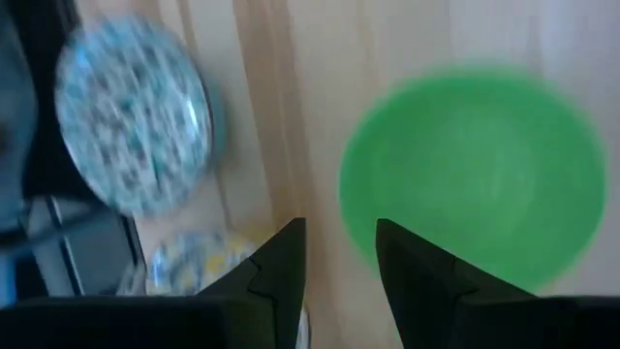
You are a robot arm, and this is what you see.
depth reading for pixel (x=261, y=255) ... 7.7 centimeters
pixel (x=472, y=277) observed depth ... 6.5 centimeters
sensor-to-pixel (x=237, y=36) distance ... 21.8 centimeters
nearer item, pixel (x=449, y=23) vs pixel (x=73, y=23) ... Pixel (x=449, y=23)
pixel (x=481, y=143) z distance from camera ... 18.1 centimeters
